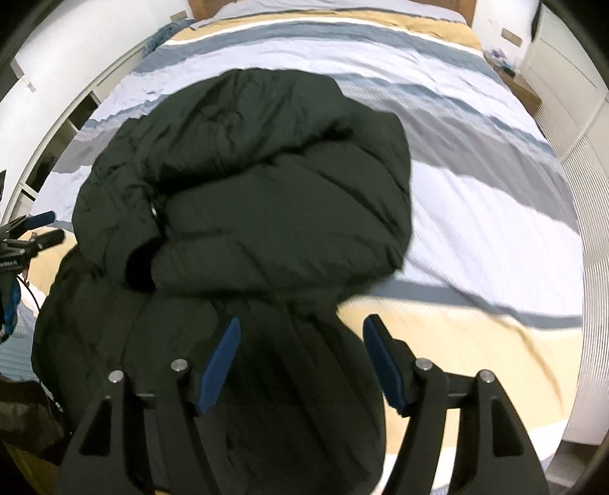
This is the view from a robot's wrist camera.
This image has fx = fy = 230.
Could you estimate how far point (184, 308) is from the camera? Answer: 0.191 m
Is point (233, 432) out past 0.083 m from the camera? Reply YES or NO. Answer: YES
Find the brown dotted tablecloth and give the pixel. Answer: I can't tell, because I don't see any brown dotted tablecloth.
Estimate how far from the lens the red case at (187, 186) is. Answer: I don't see a red case.
